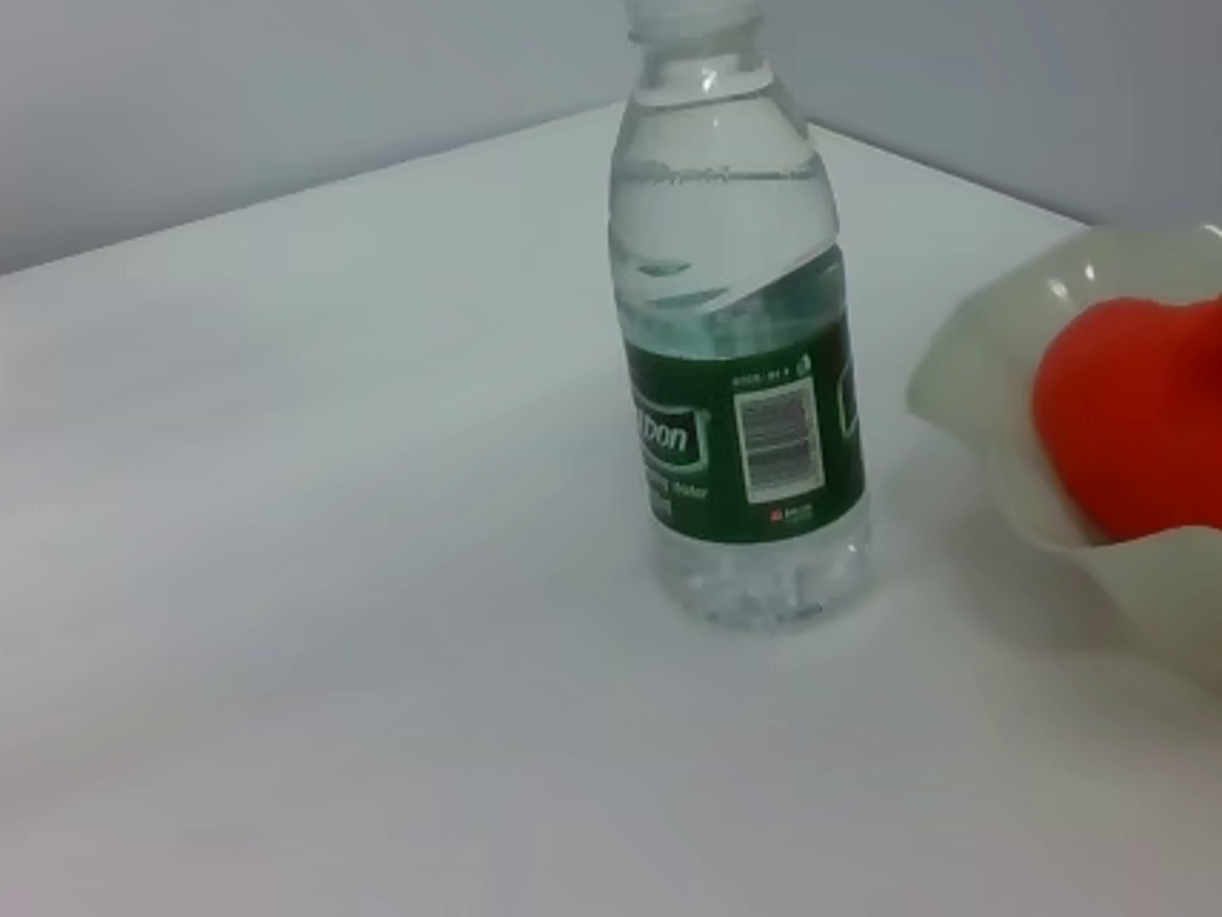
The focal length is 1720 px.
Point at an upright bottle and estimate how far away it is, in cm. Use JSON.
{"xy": [740, 295], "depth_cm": 42.7}
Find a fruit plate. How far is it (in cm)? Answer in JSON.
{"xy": [1183, 578], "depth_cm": 37.8}
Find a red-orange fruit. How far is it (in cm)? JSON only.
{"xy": [1212, 418], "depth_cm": 43.8}
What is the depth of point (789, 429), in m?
0.439
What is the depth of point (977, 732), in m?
0.412
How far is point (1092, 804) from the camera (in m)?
0.384
